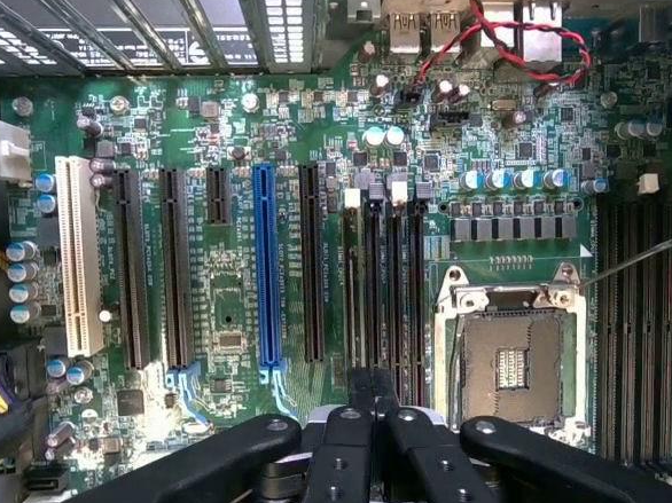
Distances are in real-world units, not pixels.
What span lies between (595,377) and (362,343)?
4.73 inches

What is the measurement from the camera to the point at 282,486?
9.8cm

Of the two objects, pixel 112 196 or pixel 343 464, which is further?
pixel 112 196

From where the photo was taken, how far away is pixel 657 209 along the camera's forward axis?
218mm

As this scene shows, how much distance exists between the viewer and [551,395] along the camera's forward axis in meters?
0.222

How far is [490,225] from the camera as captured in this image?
21.3cm

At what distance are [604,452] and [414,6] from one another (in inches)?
9.10

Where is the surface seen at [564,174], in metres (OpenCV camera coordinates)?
(0.108, -0.036, 0.212)

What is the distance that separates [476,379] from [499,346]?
0.064ft

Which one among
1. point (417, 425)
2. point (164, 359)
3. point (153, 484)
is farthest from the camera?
point (164, 359)

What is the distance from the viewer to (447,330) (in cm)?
21.7

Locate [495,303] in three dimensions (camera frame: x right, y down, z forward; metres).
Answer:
(0.077, 0.025, 0.218)

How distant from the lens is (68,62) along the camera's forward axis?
18.9 cm

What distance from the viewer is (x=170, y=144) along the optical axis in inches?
8.10

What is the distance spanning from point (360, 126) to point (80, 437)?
196mm

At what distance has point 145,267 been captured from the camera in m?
0.207

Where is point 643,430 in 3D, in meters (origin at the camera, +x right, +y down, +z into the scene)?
(0.156, 0.091, 0.226)

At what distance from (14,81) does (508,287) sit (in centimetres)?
24.6

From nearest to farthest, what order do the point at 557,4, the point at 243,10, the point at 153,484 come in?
the point at 153,484 < the point at 243,10 < the point at 557,4

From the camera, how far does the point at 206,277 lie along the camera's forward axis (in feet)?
0.689

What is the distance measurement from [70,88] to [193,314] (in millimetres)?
116

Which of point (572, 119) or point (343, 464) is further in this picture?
point (572, 119)

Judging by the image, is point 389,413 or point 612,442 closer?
point 389,413
